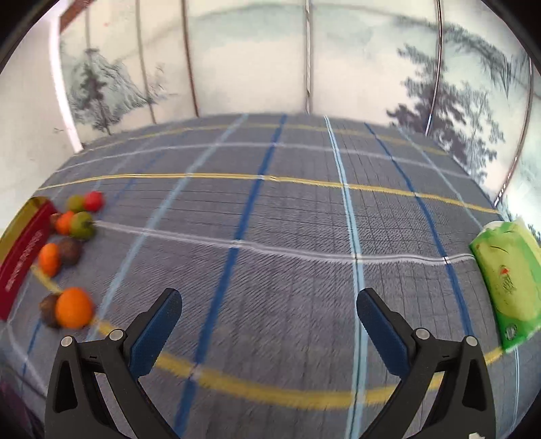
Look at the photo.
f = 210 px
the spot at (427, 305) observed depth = 12 centimetres
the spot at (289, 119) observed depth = 44 centimetres
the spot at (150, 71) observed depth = 77 centimetres
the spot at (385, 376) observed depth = 9 centimetres
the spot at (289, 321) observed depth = 13 centimetres
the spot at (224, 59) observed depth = 62 centimetres
